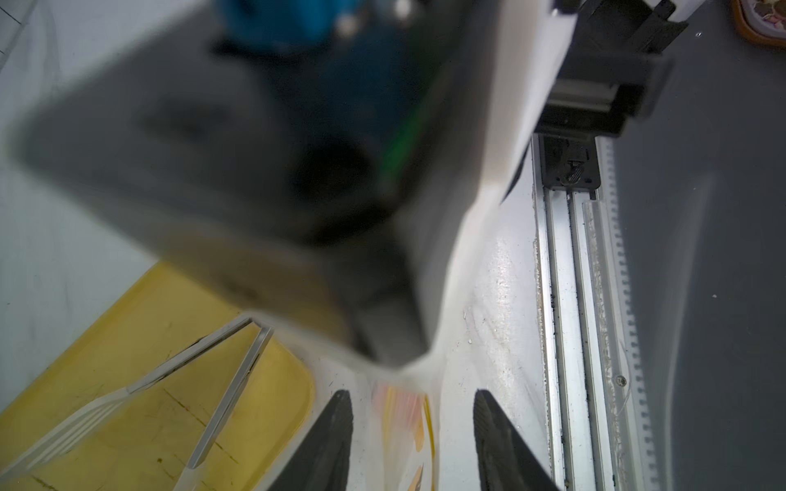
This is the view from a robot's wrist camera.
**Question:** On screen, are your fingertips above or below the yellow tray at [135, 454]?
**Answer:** above

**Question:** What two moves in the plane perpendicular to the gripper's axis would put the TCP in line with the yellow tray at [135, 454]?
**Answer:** left by 0.245 m, then down by 0.183 m

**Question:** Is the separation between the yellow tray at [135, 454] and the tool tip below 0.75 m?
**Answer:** yep

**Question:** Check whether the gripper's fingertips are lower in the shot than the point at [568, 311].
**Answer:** yep

